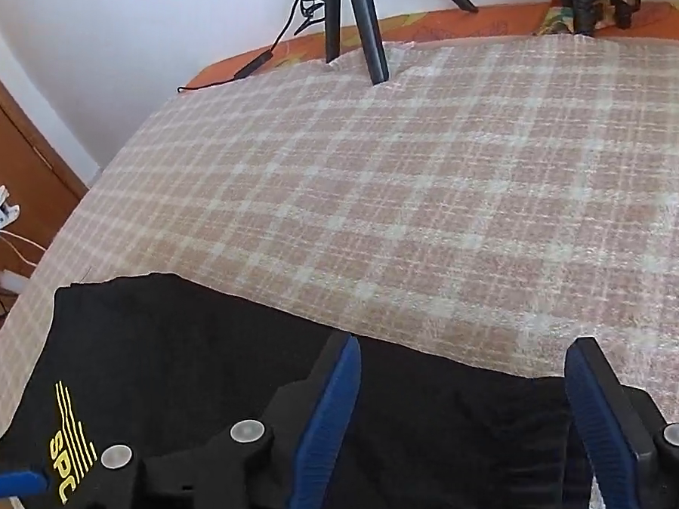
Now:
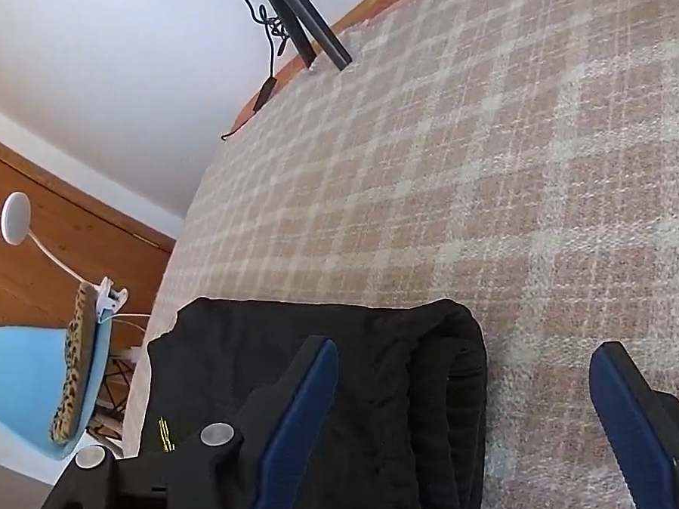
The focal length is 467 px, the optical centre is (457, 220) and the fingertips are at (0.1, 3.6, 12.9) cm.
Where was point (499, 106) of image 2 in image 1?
[588, 199]
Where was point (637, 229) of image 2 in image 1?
out of view
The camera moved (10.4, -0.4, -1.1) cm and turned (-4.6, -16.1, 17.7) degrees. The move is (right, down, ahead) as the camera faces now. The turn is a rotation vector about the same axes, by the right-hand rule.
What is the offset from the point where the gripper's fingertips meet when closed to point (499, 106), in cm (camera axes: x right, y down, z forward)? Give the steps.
Same point in image 1: (588, 199)
Lens distortion: small
Corrected for the turn = (588, 199) rotated by (4.6, 16.1, -17.7) degrees = (725, 90)
Disparity in x = 725 - 499 = 226 px
Pixels from centre = 725 - 457 = 268 px
Depth = (focal length * move right - pixels from centre * move ahead) / disparity = (467 * 10.4 - 268 * (-1.1)) / 226 = (4856.8 - (-294.8)) / 226 = 5151.6 / 226 = 22.8 cm
Right of the camera = (x - centre x) * depth / focal length = (499 - 457) * 22.8 / 467 = 2.1 cm
Down from the camera = (y - centre y) * depth / focal length = (106 - 220) * 22.8 / 467 = -5.6 cm
Offset = (right, down, depth) - fingertips = (2.1, -5.6, 22.8) - (0.1, 3.6, 12.9) = (2.0, -9.2, 9.9) cm
If I closed now, would that point be between the fingertips? no
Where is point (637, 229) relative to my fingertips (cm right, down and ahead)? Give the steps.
Same point in image 1: out of view, so can't triangulate
Estimated depth: about 14.4 cm
Right of the camera: about 5.8 cm
Down from the camera: about 0.3 cm
Offset = (right, down, depth) - fingertips = (5.8, 0.3, 14.4) - (0.1, 3.6, 12.9) = (5.7, -3.3, 1.5) cm
If I closed now, would that point be between the fingertips? no
